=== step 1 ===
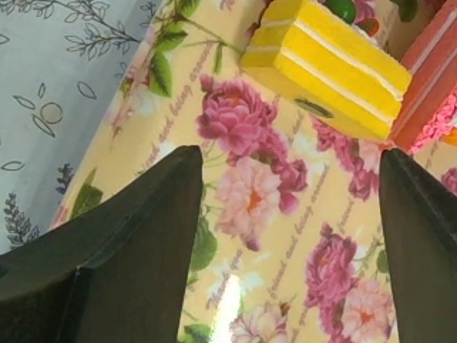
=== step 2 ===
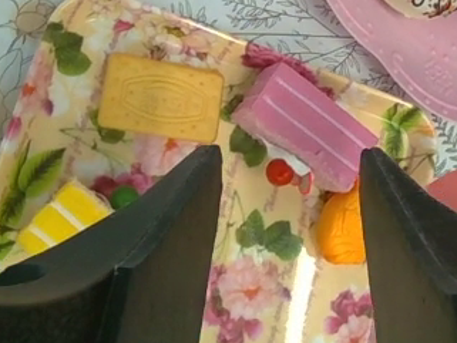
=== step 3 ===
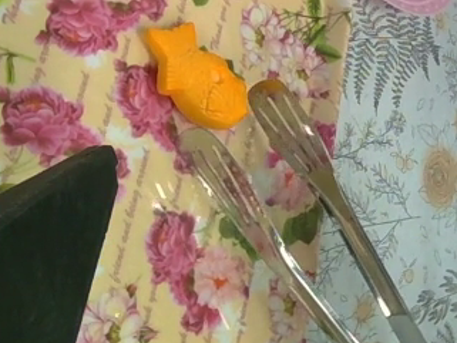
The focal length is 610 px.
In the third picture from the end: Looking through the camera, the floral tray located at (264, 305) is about 0.256 meters away.
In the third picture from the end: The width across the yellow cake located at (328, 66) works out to 0.034 meters.
